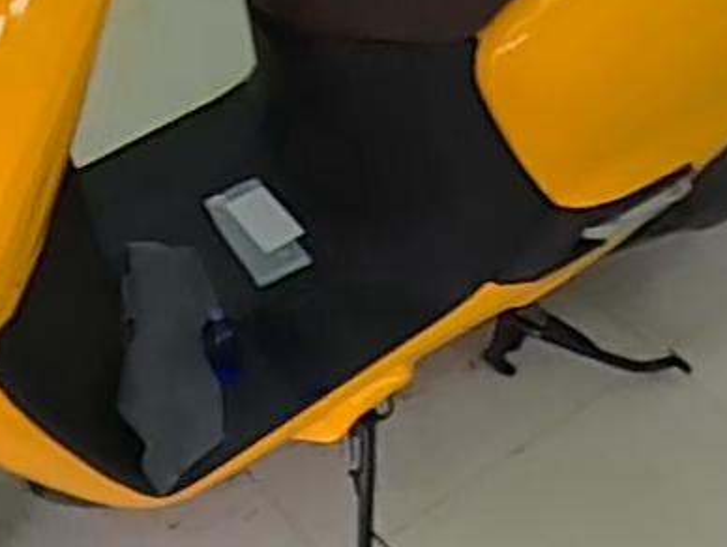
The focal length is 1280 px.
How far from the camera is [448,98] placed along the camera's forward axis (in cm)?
132.6

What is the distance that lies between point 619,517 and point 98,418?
763 millimetres

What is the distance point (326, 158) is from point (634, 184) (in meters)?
0.32

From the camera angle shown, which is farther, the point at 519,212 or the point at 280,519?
the point at 280,519

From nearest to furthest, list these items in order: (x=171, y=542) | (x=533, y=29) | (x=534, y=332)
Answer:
(x=533, y=29)
(x=171, y=542)
(x=534, y=332)

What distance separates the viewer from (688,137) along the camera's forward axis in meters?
1.33

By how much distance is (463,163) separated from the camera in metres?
1.34

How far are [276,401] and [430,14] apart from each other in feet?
1.37

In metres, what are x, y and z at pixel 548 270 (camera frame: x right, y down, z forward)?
(0.192, -0.002, 1.352)

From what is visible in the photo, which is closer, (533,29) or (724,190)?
(533,29)

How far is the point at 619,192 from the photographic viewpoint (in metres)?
1.34

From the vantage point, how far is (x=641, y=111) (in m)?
1.32

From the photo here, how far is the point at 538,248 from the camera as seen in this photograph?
1344 millimetres

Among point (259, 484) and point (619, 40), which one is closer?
point (619, 40)

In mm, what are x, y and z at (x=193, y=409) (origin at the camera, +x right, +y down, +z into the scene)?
(-166, 133, 1238)

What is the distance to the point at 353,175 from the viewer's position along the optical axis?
4.425 feet

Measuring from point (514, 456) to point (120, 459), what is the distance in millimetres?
604

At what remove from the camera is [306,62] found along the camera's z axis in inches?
51.91

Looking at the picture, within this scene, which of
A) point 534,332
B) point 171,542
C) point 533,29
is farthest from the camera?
point 534,332

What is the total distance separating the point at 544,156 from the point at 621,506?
550 millimetres

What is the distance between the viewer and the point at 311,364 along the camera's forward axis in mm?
1327

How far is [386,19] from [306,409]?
40.4cm

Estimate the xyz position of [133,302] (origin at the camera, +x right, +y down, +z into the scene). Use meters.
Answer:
(-0.224, 0.028, 1.236)
